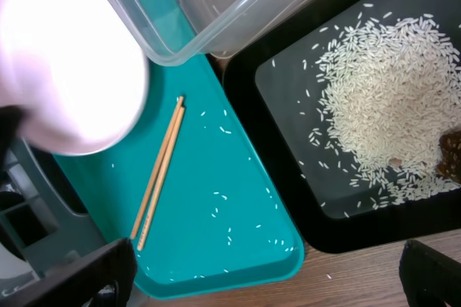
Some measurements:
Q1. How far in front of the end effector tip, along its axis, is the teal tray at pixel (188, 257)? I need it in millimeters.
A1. Looks like 207 millimeters.

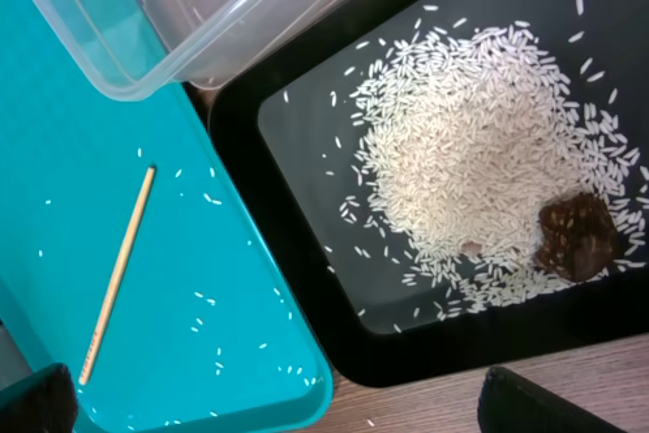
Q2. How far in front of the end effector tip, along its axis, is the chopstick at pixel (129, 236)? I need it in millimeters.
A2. Looks like 219 millimeters.

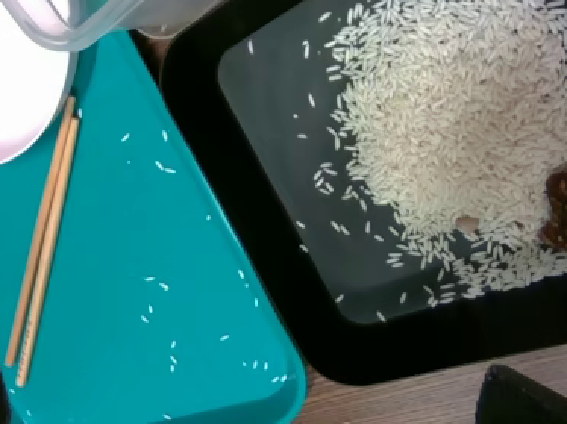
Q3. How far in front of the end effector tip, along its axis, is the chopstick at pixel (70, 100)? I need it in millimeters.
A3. Looks like 217 millimeters.

